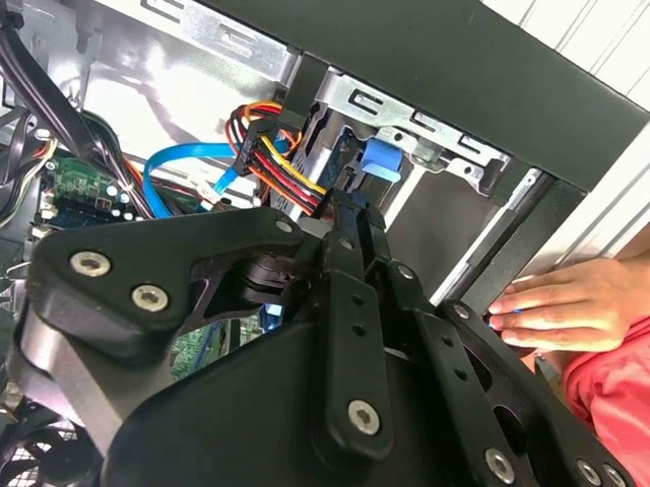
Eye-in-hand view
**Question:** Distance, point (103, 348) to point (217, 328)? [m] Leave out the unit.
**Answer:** 0.324

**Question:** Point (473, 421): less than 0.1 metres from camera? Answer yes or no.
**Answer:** Yes.

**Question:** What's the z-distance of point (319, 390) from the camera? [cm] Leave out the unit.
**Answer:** 6.8

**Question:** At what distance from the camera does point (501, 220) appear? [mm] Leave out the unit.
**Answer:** 178

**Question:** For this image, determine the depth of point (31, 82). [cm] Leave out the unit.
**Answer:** 16.0

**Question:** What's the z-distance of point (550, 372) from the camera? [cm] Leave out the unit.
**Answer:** 69.2

